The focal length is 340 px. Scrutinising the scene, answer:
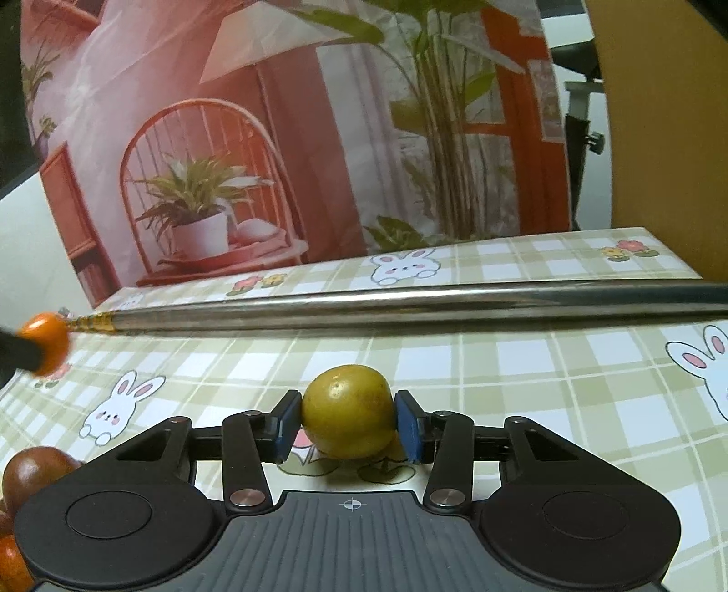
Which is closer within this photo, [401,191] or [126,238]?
[401,191]

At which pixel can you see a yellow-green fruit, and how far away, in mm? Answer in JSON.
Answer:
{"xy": [347, 417], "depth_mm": 124}

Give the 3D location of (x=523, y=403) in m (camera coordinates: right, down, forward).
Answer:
(0.092, 0.045, 0.160)

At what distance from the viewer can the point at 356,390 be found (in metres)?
0.13

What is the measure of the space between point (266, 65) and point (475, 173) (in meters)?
0.39

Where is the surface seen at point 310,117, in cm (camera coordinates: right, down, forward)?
(-6.6, -33.2, 48.8)

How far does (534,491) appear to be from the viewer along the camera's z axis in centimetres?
5.4

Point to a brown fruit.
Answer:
(32, 474)

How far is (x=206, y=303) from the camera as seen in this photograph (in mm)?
317

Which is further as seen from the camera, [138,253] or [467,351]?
[138,253]

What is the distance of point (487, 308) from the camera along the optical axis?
21.4cm

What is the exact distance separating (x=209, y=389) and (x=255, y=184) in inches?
17.63

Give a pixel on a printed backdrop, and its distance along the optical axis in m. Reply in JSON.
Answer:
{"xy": [228, 137], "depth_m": 0.520}

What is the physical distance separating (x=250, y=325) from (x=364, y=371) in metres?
0.18

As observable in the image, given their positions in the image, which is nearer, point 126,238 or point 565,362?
point 565,362

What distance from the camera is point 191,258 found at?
2.203 feet

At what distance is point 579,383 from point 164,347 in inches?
14.07

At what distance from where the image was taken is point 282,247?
0.63 meters

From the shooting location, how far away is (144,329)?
0.36 meters

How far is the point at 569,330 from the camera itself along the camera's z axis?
19.4cm
